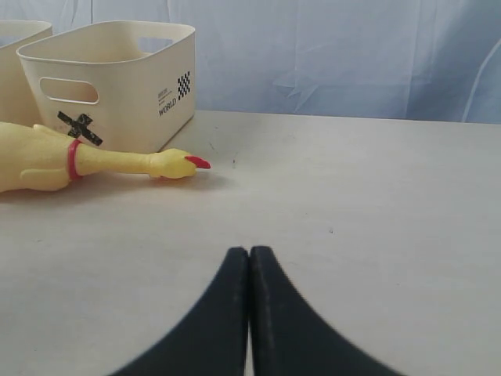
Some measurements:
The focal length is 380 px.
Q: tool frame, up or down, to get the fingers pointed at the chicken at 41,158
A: Down.
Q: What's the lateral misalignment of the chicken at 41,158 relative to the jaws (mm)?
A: 236 millimetres left.
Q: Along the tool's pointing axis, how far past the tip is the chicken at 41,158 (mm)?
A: 328 millimetres.
